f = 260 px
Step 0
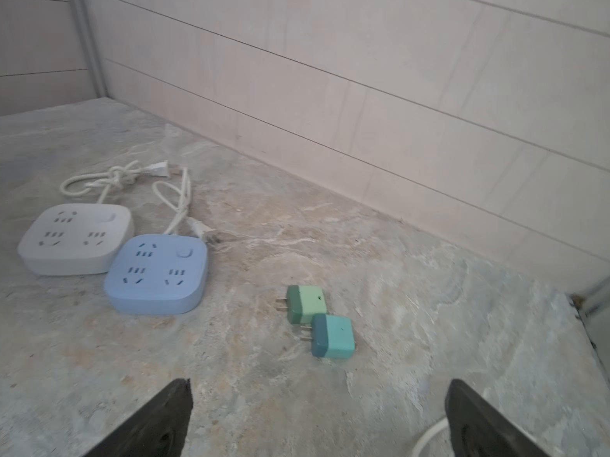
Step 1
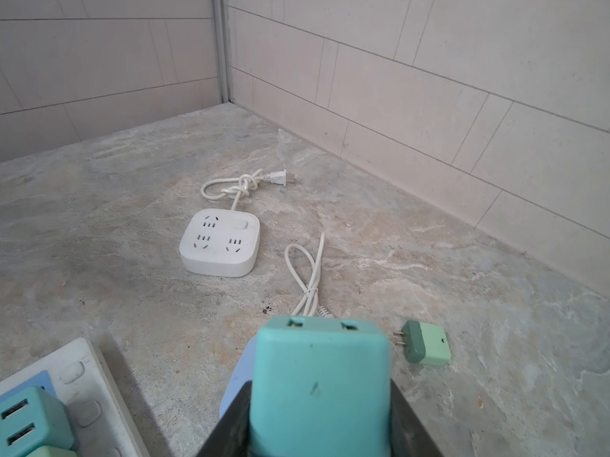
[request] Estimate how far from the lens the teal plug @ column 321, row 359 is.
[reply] roughly 2.8 inches
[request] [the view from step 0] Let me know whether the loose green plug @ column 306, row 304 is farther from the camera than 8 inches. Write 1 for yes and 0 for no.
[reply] 1
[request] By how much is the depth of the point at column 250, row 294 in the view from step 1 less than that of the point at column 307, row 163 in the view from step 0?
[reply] 10.6 inches
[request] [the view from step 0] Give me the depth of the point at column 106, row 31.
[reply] roughly 25.9 inches
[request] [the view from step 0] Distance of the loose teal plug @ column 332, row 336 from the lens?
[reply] roughly 11.4 inches
